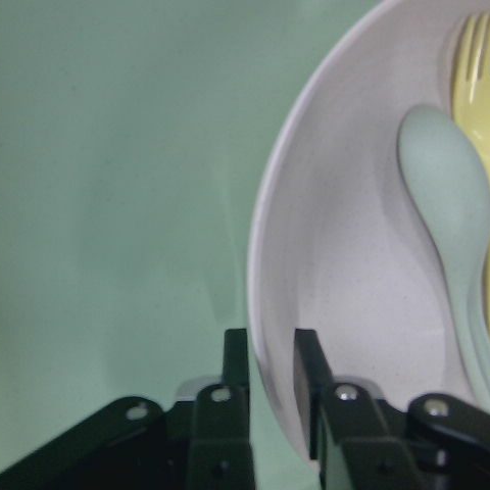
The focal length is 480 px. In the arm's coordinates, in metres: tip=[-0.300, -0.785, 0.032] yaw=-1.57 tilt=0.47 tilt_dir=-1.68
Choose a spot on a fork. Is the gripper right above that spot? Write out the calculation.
Fork: at (481, 76)
Where the gripper would land: (273, 359)
Gap right in the image ≈ 0.103 m
Gap up in the image ≈ 0.093 m
Image right, in the arm's axes = (cos(yaw), sin(yaw)) = (cos(-1.57), sin(-1.57)) = (0.001, -1.000)
Image up, in the arm's axes = (-sin(yaw), cos(yaw)) = (1.000, 0.001)
Move = gap right × image right + gap up × image up = 0.103 × (0.001, -1.000) + 0.093 × (1.000, 0.001) = (0.093, -0.103) m
New position = tip + move = (-0.300, -0.785) + (0.093, -0.103) = (-0.207, -0.888) m
Length of the move = √(0.093² + (-0.103)²) = 0.139 m
Lined up (within 0.02 m)? 0.139 ≥ 0.02, so no
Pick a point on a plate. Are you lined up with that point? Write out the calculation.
Plate: at (345, 265)
Where the gripper would land: (273, 359)
Gap right in the image ≈ 0.045 m
Gap up in the image ≈ 0.021 m
Image right, in the arm's axes = (cos(yaw), sin(yaw)) = (cos(-1.57), sin(-1.57)) = (0.001, -1.000)
Image up, in the arm's axes = (-sin(yaw), cos(yaw)) = (1.000, 0.001)
Move = gap right × image right + gap up × image up = 0.045 × (0.001, -1.000) + 0.021 × (1.000, 0.001) = (0.021, -0.045) m
New position = tip + move = (-0.300, -0.785) + (0.021, -0.045) = (-0.279, -0.830) m
Length of the move = √(0.021² + (-0.045)²) = 0.050 m
Lined up (within 0.02 m)? 0.050 ≥ 0.02, so no
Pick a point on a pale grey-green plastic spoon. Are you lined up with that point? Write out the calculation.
Pale grey-green plastic spoon: at (445, 176)
Where the gripper would land: (273, 359)
Gap right in the image ≈ 0.082 m
Gap up in the image ≈ 0.055 m
Image right, in the arm's axes = (cos(yaw), sin(yaw)) = (cos(-1.57), sin(-1.57)) = (0.001, -1.000)
Image up, in the arm's axes = (-sin(yaw), cos(yaw)) = (1.000, 0.001)
Move = gap right × image right + gap up × image up = 0.082 × (0.001, -1.000) + 0.055 × (1.000, 0.001) = (0.055, -0.082) m
New position = tip + move = (-0.300, -0.785) + (0.055, -0.082) = (-0.245, -0.867) m
Length of the move = √(0.055² + (-0.082)²) = 0.099 m
Lined up (within 0.02 m)? 0.099 ≥ 0.02, so no
